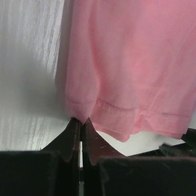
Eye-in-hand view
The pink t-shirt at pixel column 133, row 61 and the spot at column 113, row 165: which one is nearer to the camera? the spot at column 113, row 165
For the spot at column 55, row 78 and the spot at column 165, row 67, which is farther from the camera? the spot at column 165, row 67
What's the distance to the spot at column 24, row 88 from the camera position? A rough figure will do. 108mm
